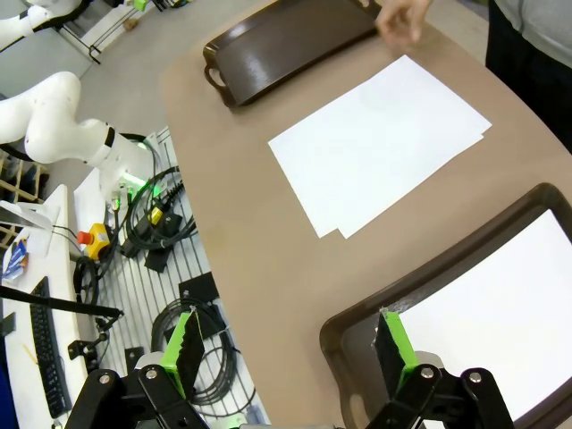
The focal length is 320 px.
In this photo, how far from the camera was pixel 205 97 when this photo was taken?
26.73 inches

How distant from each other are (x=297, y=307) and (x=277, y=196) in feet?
0.59

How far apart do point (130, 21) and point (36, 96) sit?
3635mm

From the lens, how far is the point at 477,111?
0.43 m

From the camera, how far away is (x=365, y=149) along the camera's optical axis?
1.596 ft

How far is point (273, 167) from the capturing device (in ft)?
1.77

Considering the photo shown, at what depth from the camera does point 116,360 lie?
71.6 cm

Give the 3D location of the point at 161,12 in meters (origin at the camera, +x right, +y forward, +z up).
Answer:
(-1.493, 2.994, 2.450)

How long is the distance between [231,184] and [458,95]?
42.4 cm

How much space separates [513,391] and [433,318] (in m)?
0.15

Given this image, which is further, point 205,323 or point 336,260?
point 205,323

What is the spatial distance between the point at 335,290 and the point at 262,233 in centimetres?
14.9

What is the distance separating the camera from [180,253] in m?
0.74

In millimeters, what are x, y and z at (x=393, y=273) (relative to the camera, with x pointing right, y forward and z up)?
(139, 412, -68)

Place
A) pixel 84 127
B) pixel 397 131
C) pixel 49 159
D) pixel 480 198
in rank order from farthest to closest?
pixel 84 127, pixel 49 159, pixel 397 131, pixel 480 198

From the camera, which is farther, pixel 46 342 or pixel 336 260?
pixel 46 342

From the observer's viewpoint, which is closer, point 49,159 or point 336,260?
point 336,260

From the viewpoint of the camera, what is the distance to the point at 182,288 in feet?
2.27

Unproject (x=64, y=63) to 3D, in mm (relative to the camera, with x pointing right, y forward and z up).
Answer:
(-2872, 3044, 2033)

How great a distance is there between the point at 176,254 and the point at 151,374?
688 millimetres

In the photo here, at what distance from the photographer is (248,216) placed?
526 millimetres

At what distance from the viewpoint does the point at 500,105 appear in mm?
421

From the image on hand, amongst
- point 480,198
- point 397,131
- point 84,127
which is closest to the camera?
point 480,198
